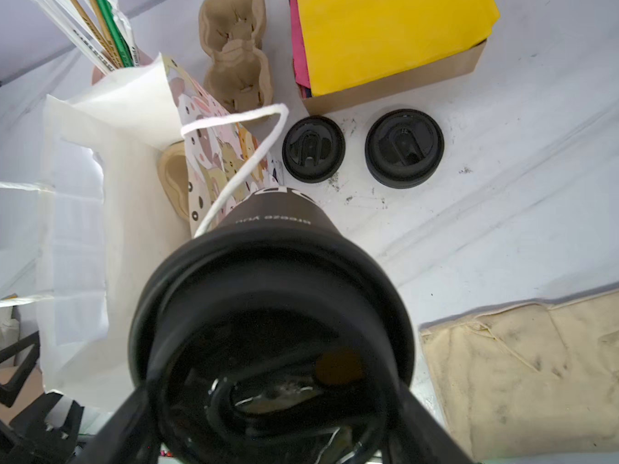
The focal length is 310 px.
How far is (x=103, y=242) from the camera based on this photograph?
0.910 feet

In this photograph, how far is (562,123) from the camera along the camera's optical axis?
14.83 inches

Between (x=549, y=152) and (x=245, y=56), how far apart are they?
38.4 cm

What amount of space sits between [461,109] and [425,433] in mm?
404

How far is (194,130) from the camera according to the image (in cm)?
20.1

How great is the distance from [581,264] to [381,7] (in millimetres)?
348

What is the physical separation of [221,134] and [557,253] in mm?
369

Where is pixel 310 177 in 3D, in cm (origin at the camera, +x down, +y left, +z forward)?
(-7.1, 0.2, 42.4)

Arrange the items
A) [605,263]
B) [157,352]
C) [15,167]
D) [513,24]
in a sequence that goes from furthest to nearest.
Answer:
1. [15,167]
2. [513,24]
3. [605,263]
4. [157,352]

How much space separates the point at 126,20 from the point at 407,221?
15.30 inches

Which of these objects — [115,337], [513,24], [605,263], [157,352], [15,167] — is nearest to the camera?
[157,352]

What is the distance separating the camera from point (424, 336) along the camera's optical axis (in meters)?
0.38

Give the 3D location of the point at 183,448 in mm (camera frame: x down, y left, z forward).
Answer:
(54, 34, 81)

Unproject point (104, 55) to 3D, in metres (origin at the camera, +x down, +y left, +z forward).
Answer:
(-0.240, 0.296, 0.398)

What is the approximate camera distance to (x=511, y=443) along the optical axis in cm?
36.4

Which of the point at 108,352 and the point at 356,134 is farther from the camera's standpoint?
the point at 356,134

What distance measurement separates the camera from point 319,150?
1.368 feet

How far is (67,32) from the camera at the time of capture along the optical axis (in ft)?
1.18

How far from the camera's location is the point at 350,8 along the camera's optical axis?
1.290ft

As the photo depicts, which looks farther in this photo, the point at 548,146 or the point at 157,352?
the point at 548,146

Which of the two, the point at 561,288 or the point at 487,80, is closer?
the point at 561,288

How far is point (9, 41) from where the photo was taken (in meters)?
0.55

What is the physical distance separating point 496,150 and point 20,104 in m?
0.91
